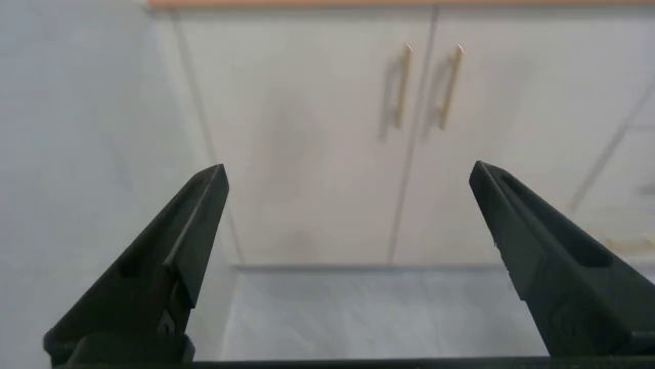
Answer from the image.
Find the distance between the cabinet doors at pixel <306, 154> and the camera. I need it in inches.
Approximately 27.3in.

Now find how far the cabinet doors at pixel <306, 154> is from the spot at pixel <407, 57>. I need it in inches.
Roughly 10.6in in a straight line.

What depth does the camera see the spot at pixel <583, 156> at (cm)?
It's about 70.0cm away.

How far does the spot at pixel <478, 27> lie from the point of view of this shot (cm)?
Approximately 53.2cm.

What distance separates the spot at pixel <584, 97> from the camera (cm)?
About 61.3cm from the camera.

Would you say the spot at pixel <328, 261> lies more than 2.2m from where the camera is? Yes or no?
no

